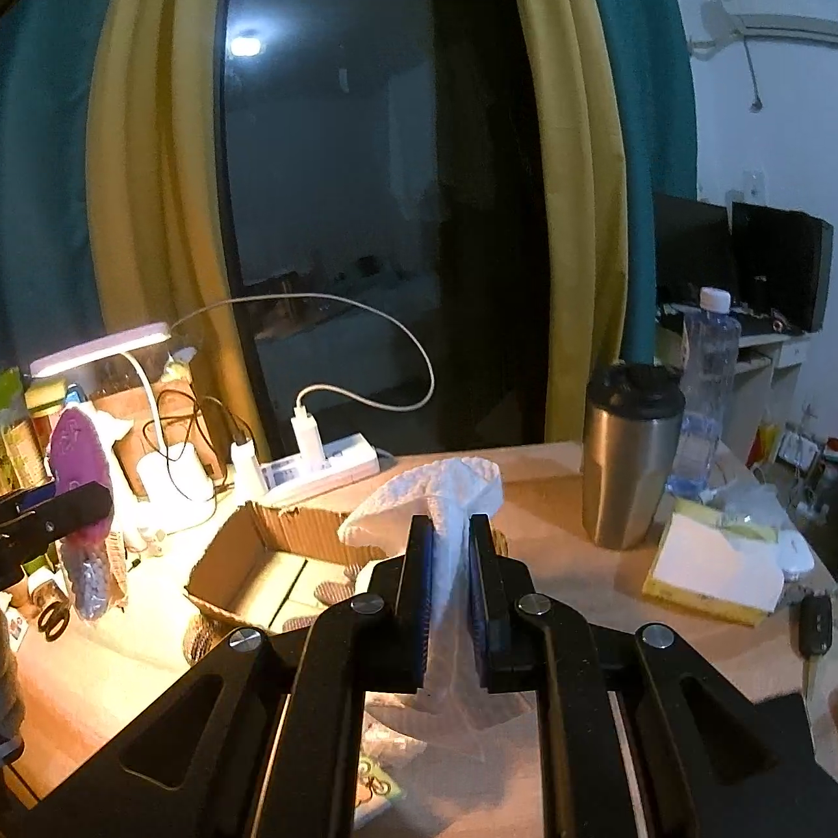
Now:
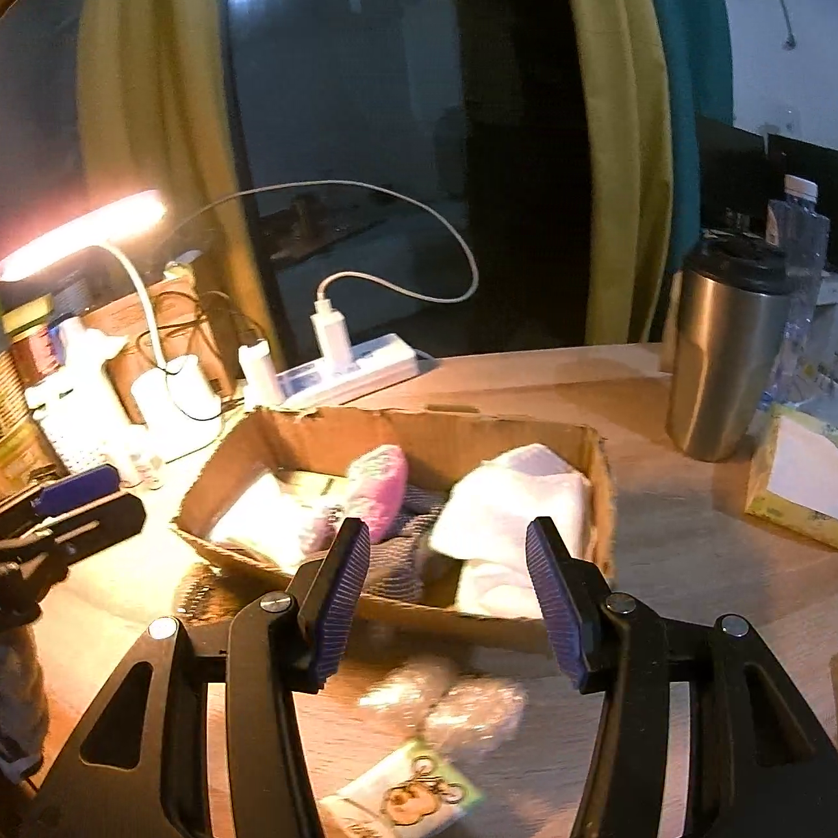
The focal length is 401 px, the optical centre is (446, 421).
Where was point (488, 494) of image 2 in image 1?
hidden
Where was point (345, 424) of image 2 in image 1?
[317, 521]
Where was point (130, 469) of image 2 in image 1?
[138, 538]
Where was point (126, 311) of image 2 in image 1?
[133, 400]
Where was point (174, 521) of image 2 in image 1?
[185, 588]
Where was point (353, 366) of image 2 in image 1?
[325, 463]
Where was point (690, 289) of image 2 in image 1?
[591, 415]
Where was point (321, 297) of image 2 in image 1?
[299, 404]
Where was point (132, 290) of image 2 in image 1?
[138, 384]
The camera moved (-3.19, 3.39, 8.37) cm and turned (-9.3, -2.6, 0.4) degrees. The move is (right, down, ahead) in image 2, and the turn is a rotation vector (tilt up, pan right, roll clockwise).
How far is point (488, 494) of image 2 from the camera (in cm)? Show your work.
Same point in image 1: hidden, so can't triangulate
Estimated depth ≈ 22.9 cm
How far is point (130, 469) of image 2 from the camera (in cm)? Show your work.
Same point in image 1: (138, 538)
Lens distortion: too large to triangulate
Estimated depth ≈ 32.3 cm
